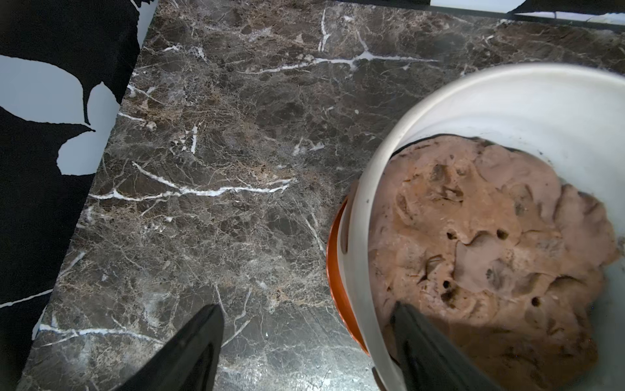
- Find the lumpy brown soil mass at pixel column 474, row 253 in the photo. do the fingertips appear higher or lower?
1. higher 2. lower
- 2
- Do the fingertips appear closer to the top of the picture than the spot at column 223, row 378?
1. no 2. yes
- 2
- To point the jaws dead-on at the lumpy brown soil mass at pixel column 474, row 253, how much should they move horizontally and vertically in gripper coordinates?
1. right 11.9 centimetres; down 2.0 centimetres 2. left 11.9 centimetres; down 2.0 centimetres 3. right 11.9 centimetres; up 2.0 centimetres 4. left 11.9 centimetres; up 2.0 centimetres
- 1
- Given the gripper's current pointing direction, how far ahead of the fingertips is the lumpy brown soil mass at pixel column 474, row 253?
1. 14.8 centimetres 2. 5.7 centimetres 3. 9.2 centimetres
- 2
